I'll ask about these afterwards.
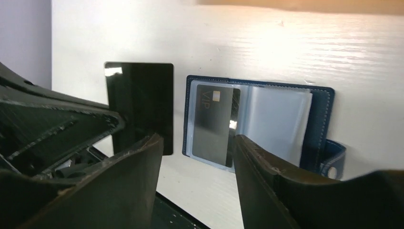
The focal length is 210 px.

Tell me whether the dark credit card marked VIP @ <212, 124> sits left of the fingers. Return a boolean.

False

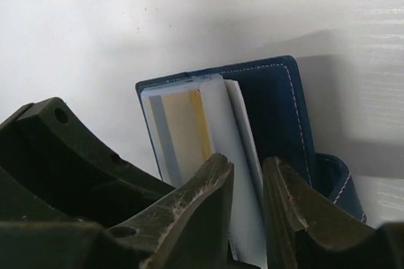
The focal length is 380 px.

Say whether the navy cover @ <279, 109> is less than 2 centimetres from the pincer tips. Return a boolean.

False

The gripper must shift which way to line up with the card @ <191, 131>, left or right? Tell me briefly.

Confirmed: left.

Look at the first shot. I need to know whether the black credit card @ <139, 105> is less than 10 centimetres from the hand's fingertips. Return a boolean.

True

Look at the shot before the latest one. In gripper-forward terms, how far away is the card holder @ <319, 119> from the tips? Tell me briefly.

The card holder @ <319, 119>: 2.8 centimetres.

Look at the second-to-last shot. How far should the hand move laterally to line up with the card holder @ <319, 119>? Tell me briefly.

About 10.7 centimetres right.

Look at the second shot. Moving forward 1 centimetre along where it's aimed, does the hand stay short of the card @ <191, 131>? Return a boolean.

True

